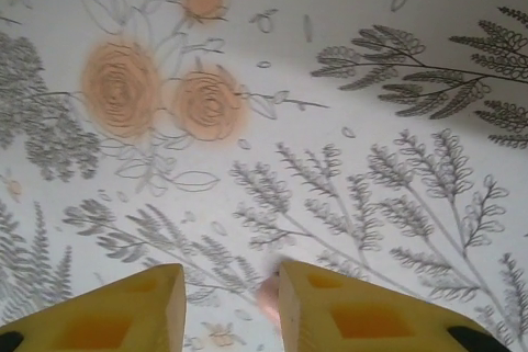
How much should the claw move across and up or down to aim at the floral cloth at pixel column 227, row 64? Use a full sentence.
Lining the jaws up with the floral cloth requires a translation of 0.0 cm to the left and 2.5 cm up.
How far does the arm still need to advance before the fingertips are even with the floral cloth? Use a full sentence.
Along the tool axis, the floral cloth sits beyond the tool tip by 7.8 cm.
